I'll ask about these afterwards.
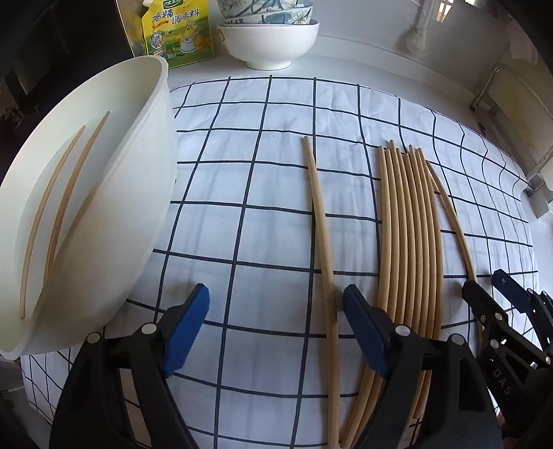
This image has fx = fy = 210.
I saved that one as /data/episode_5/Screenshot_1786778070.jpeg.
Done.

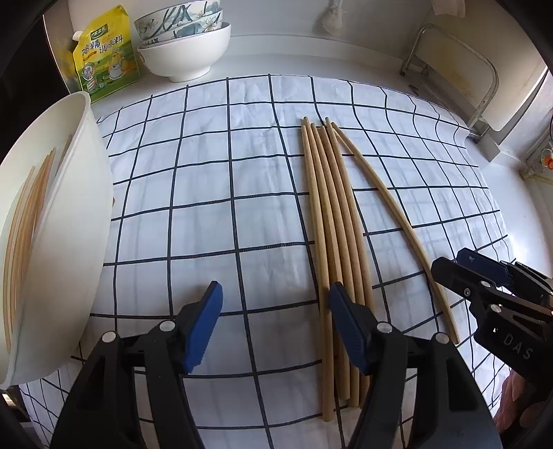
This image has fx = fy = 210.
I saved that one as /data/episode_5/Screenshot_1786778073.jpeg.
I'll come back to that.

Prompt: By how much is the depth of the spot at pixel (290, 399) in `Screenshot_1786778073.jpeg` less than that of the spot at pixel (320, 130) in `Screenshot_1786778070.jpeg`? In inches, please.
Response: 3 inches

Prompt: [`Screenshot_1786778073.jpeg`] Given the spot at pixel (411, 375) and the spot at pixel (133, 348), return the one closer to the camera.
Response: the spot at pixel (133, 348)

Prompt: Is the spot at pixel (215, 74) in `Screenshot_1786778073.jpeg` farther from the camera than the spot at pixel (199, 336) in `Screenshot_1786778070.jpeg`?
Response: yes

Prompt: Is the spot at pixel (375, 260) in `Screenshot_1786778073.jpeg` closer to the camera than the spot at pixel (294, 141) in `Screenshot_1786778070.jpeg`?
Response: yes

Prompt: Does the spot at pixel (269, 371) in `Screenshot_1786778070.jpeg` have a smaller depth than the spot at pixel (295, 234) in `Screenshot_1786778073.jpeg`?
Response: yes

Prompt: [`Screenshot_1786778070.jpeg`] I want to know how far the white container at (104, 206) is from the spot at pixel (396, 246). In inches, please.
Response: 6 inches

